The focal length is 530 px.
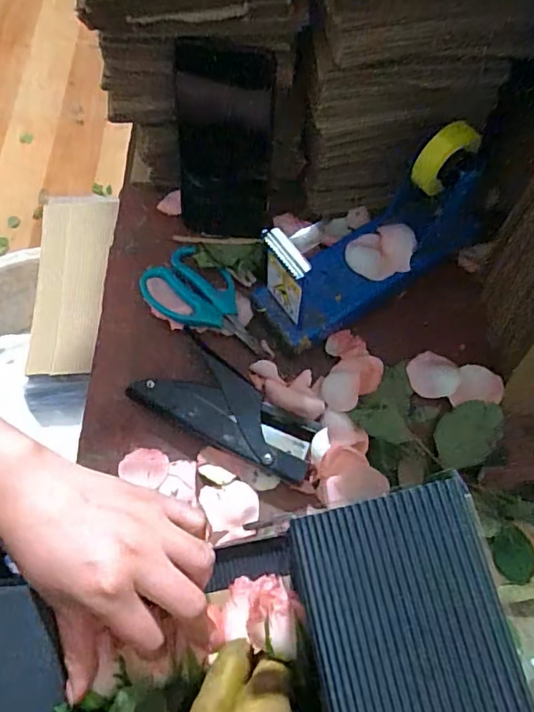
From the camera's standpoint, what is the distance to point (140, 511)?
318 millimetres

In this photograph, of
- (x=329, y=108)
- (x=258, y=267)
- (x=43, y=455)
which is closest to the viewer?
(x=43, y=455)

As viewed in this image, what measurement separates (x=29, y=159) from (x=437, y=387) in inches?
62.04

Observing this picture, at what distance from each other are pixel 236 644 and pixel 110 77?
1.338 feet

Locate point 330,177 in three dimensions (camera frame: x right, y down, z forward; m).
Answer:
(0.056, -0.159, 0.475)

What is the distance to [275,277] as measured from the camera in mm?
397

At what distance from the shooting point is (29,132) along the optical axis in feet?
5.34

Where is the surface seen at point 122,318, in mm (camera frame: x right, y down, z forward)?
(-129, -34, 476)

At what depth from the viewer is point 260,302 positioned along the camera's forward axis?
0.44 m

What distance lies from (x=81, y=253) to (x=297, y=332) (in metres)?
0.32

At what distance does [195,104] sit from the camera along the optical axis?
1.419 ft

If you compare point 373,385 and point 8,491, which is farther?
point 373,385

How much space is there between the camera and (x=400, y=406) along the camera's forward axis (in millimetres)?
424

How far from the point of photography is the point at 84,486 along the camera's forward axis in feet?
1.05

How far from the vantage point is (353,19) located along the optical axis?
1.148 ft

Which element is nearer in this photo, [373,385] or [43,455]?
[43,455]

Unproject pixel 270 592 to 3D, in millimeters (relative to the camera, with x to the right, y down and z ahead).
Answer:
(2, 133, 300)

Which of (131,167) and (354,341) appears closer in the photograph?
(354,341)

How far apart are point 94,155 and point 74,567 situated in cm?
152.0

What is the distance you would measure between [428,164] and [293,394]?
197 mm

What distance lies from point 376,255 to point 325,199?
90 millimetres

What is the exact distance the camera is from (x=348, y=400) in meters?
0.42

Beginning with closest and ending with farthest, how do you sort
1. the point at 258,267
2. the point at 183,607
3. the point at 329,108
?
the point at 183,607
the point at 329,108
the point at 258,267
